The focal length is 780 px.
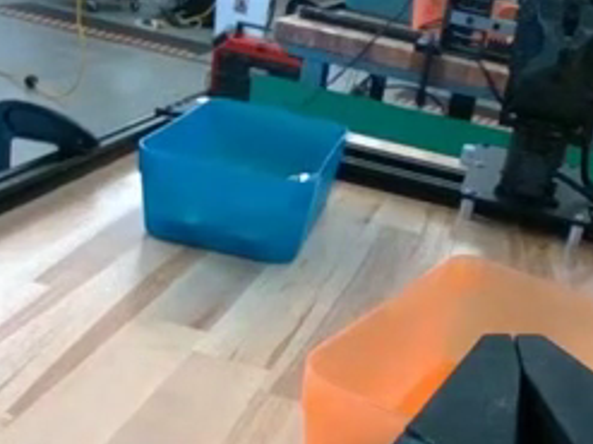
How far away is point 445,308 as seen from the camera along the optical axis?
0.44 m

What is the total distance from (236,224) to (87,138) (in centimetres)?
18.7

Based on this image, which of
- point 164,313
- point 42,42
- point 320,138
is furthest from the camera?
point 42,42

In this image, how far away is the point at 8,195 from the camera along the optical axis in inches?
23.63

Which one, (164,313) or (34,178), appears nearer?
(164,313)

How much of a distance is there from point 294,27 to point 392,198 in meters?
1.12

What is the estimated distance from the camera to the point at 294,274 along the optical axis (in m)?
0.56

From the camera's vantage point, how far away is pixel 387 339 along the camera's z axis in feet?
1.31

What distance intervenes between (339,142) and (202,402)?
12.33 inches

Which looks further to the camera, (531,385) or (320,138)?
(320,138)

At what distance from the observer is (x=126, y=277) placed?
52.6 cm

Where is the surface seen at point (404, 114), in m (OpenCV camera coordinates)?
(0.245, -0.240, 1.724)

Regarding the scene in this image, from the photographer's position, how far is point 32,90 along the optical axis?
3.91m

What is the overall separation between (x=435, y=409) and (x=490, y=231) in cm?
64.3

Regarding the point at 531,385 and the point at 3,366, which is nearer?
the point at 531,385

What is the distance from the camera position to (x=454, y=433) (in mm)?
72

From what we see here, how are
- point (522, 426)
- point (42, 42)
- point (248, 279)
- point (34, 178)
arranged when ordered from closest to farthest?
point (522, 426)
point (248, 279)
point (34, 178)
point (42, 42)

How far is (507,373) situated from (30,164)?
609mm

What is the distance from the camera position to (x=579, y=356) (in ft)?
1.40

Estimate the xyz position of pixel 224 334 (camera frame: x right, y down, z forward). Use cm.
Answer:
(-4.0, 6.7, 47.4)

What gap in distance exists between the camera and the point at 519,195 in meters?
0.73

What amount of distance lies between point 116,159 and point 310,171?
0.558 ft

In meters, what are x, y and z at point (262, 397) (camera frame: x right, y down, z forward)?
(-0.016, 0.093, 0.420)
